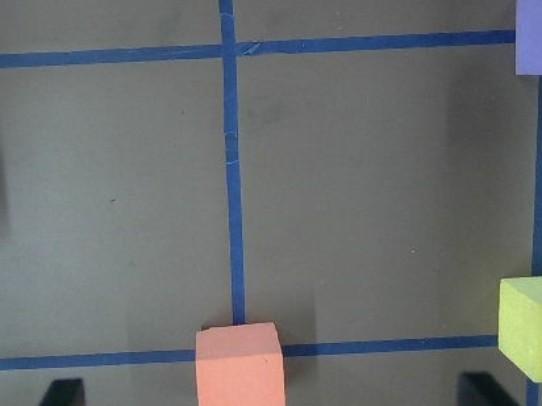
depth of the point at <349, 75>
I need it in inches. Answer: 17.9 inches
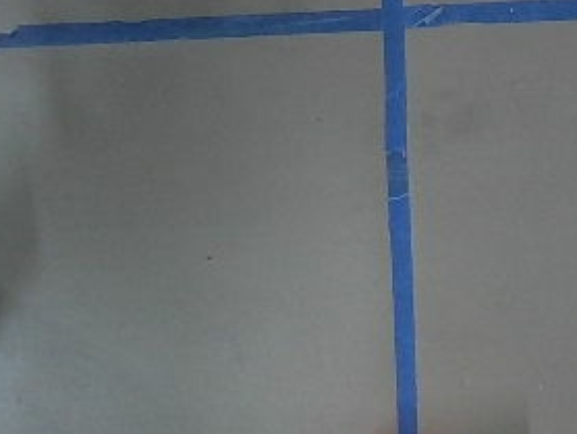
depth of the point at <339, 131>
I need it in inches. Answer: 17.9 inches
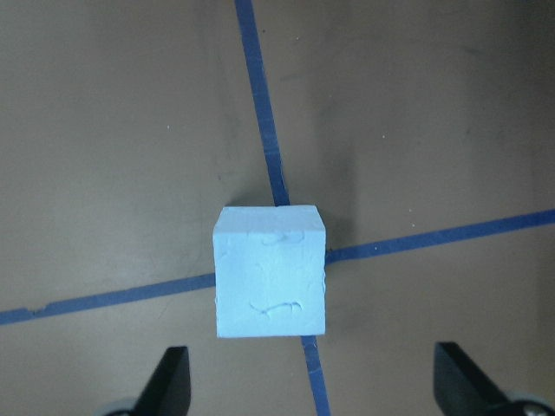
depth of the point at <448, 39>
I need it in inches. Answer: 9.5 inches
